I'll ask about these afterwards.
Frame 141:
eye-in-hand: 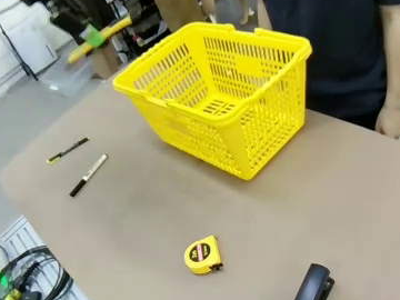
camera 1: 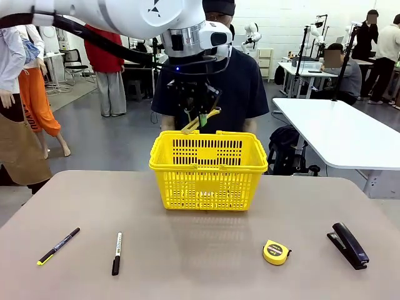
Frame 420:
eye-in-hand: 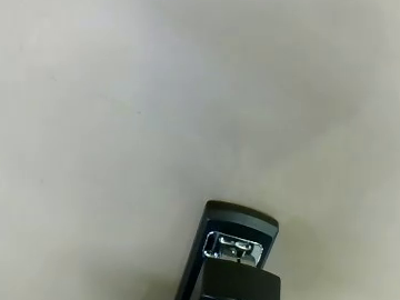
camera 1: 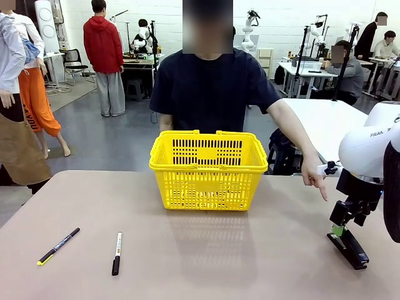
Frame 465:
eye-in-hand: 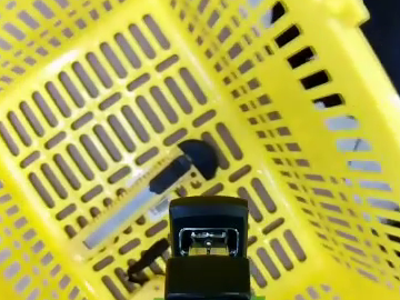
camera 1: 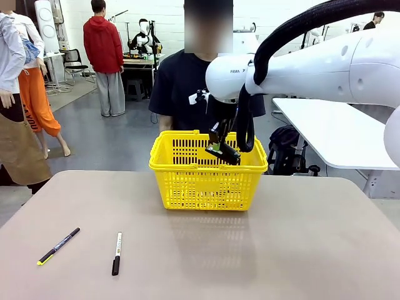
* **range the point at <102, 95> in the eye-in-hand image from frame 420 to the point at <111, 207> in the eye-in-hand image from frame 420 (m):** 0.05
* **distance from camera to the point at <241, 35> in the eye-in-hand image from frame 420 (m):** 0.15
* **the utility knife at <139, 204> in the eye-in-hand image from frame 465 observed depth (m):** 0.32
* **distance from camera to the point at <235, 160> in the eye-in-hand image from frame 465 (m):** 0.33
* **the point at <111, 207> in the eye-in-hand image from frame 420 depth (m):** 0.17
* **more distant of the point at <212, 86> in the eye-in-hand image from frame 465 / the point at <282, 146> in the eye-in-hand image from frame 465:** point at <212, 86> in the eye-in-hand image from frame 465
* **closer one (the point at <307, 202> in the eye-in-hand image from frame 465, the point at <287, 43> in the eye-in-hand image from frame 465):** point at <287, 43> in the eye-in-hand image from frame 465
